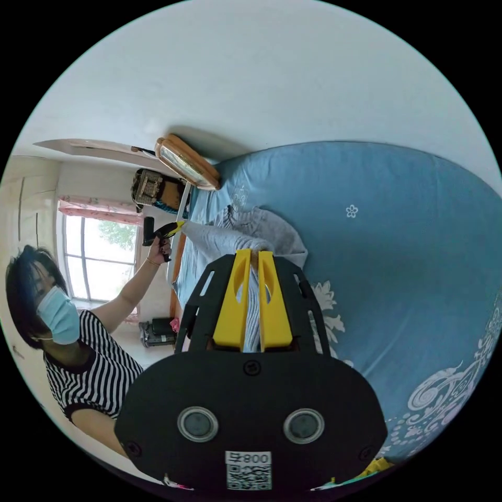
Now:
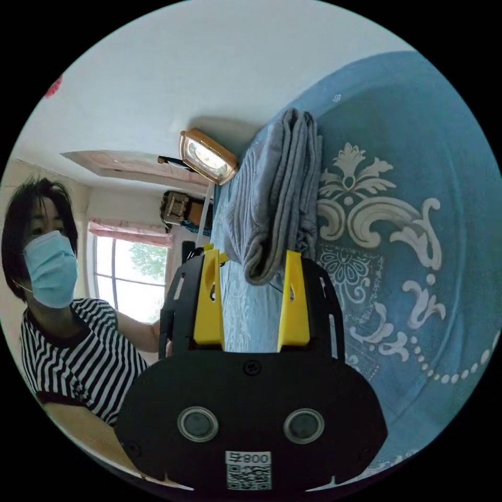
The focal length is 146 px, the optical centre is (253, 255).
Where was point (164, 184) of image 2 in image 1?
[137, 164]
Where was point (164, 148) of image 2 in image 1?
[139, 142]
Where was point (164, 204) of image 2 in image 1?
[137, 183]
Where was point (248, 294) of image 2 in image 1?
hidden
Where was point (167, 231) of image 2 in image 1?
[138, 211]
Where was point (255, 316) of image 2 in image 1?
hidden
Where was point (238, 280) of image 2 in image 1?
hidden
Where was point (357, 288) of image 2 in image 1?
hidden
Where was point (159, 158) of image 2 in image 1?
[133, 147]
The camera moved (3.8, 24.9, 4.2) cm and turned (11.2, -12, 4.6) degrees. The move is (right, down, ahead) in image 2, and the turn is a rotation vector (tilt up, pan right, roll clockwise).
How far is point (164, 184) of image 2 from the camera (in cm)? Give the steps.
Match in image 1: (137, 164)
Lens distortion: too large to triangulate
Depth ≈ 166.0 cm
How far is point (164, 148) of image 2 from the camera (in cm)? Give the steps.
Match in image 1: (139, 142)
Lens distortion: too large to triangulate
Depth ≈ 70.7 cm
